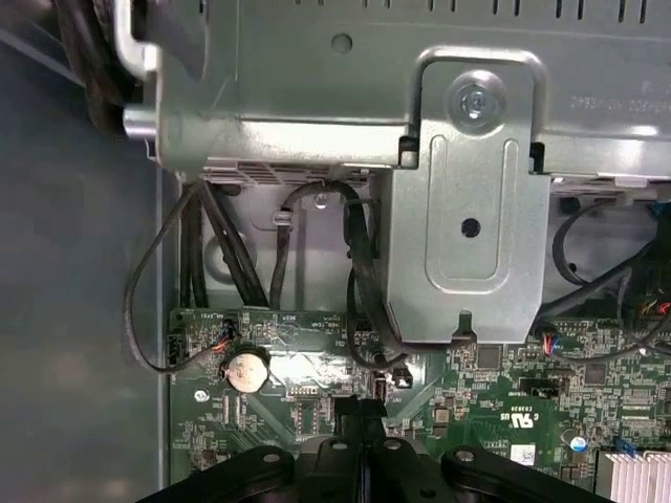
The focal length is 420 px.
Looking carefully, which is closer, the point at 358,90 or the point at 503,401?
the point at 358,90

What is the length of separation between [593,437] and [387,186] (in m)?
0.198

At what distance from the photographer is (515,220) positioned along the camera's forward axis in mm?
127

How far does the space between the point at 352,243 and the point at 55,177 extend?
0.308 ft

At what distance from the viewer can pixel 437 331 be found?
129 millimetres

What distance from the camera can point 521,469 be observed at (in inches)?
3.78

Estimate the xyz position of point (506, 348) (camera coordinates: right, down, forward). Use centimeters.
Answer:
(9.1, 4.8, 21.8)

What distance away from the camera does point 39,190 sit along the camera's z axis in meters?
0.116

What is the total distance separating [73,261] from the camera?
0.438ft

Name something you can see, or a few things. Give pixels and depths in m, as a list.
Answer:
- metal drive bracket (467, 209): 0.126 m

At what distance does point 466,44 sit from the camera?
0.400ft

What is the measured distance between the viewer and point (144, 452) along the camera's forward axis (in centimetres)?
19.2

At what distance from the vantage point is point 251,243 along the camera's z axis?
0.737 ft

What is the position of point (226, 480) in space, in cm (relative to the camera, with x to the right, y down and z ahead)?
(-2.4, 5.0, 9.3)

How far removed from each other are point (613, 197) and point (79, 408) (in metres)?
0.246

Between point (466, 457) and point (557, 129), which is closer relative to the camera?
point (466, 457)

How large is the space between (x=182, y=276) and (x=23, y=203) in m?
0.113

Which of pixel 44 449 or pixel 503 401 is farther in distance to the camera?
pixel 503 401
